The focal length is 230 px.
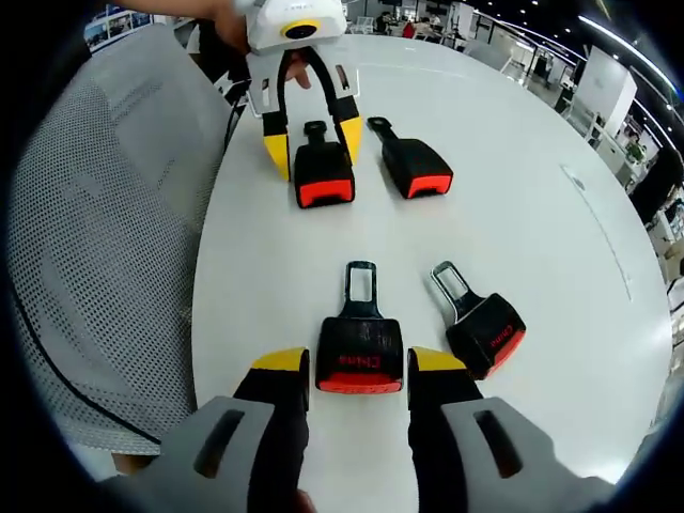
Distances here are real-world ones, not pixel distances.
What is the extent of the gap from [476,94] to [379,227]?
52.4cm

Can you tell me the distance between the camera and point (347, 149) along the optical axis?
199mm

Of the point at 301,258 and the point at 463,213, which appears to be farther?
the point at 463,213

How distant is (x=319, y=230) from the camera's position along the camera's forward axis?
0.18 metres

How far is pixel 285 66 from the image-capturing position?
145mm

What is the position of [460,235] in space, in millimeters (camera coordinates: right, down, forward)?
(99, -19, 187)

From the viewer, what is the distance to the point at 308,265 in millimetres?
168

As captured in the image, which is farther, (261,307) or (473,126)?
(473,126)

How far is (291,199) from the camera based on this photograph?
0.657 feet

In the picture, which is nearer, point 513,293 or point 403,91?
point 513,293

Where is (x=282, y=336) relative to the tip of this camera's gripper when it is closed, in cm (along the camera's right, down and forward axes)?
(-4.9, -0.8, 1.6)

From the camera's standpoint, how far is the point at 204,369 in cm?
12.3

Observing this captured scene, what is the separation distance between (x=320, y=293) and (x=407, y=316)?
64 mm

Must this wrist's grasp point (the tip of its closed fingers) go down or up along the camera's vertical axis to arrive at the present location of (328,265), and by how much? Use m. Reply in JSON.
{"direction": "up", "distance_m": 0.055}

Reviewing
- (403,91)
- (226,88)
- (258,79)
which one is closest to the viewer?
(258,79)

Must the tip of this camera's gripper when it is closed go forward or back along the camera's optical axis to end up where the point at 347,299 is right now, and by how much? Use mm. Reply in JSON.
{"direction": "forward", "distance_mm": 26}

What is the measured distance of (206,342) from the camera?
133 millimetres

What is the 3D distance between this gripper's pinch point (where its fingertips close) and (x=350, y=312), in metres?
0.03

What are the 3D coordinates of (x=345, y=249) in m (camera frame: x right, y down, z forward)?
(-0.003, -0.005, 0.176)

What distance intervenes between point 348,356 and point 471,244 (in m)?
0.14

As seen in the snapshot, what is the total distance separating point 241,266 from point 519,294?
240 millimetres

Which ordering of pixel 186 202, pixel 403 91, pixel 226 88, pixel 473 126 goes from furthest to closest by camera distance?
pixel 226 88, pixel 403 91, pixel 473 126, pixel 186 202

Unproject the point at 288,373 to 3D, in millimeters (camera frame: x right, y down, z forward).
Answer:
(-25, 48, 82)

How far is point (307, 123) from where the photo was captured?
25.1 centimetres

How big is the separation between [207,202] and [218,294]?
0.417 ft

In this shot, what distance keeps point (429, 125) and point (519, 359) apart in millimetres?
318

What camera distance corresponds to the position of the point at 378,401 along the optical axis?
12.3 cm
